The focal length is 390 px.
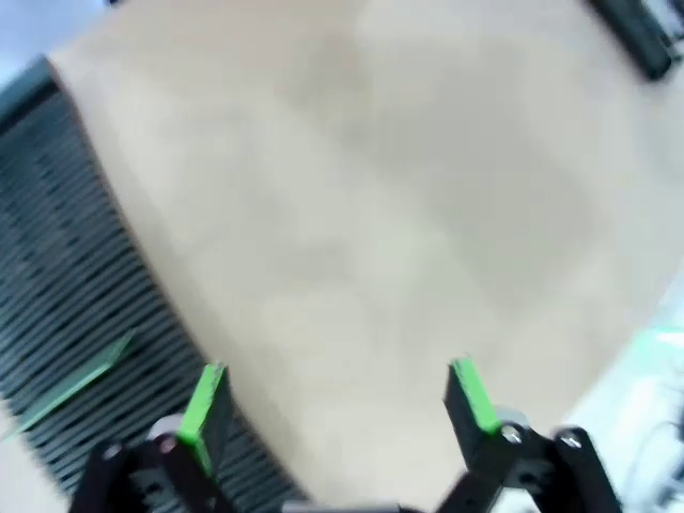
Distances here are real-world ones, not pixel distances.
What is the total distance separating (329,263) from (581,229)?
0.255 metres

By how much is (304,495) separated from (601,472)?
23.3 cm

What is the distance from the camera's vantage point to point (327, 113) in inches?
11.68

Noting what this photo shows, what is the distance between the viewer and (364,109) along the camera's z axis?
30.2 cm

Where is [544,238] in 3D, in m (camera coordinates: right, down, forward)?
(0.187, -0.022, 0.323)

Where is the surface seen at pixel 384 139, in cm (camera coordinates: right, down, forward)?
(3.5, -10.0, 30.3)

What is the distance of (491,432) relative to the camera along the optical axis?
93 millimetres

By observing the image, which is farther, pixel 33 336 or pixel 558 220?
pixel 558 220

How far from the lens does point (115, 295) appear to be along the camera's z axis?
237mm

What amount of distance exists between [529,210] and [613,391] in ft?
0.922

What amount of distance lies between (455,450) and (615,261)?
256 millimetres

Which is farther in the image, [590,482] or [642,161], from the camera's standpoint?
[642,161]

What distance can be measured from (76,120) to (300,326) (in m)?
0.254

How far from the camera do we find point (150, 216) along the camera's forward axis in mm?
265

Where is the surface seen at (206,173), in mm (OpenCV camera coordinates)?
(-102, -67, 276)

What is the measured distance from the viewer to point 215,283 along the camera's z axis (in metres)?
0.270

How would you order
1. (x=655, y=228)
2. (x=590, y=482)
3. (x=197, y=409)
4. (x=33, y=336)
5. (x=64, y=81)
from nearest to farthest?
1. (x=590, y=482)
2. (x=197, y=409)
3. (x=33, y=336)
4. (x=64, y=81)
5. (x=655, y=228)

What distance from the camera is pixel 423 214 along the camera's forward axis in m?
0.303

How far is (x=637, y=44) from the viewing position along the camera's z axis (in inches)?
14.37

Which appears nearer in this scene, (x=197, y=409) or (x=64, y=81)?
(x=197, y=409)

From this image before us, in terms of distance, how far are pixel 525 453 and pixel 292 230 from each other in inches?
8.99

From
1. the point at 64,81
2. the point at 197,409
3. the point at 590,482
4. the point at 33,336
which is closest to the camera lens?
the point at 590,482

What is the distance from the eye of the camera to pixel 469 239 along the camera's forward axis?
1.013 ft
